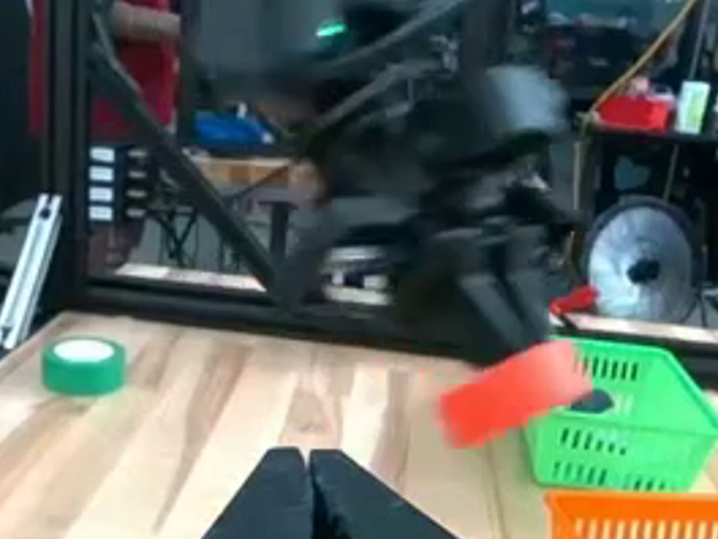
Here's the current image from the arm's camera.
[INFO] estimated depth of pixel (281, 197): 178.4 centimetres
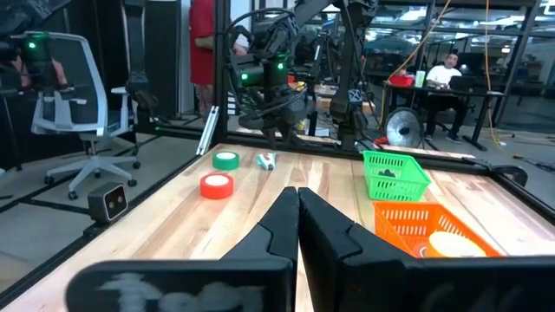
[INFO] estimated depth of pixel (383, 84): 355.6 centimetres
